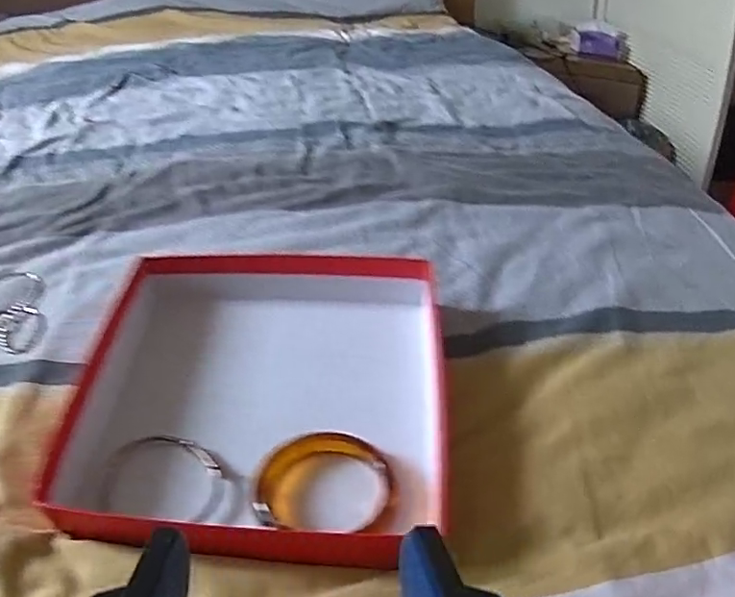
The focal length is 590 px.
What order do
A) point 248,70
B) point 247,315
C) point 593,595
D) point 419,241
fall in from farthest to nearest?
point 248,70
point 419,241
point 247,315
point 593,595

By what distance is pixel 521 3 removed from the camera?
73.82 inches

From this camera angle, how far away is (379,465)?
0.308 meters

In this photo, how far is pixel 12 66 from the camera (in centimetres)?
122.2

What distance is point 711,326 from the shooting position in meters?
0.409

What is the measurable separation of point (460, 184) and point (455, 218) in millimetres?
80

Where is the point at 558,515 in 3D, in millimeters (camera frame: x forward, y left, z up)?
(282, -102, -109)

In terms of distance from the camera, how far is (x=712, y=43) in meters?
1.305

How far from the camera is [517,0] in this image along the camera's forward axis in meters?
1.866

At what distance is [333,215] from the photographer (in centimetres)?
52.2

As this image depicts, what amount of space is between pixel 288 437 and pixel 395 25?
133.5 cm

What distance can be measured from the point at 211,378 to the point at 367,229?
0.661 ft

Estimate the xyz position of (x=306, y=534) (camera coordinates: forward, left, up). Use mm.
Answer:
(248, 26, -105)

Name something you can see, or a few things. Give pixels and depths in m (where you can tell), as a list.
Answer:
- shallow red cardboard box [73,432]: 0.295 m
- silver bangle [165,475]
- amber bangle [328,483]

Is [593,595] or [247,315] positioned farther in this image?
[247,315]

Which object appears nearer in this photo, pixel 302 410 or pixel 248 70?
pixel 302 410

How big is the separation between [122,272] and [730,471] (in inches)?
18.55

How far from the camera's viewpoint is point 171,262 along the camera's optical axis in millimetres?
403
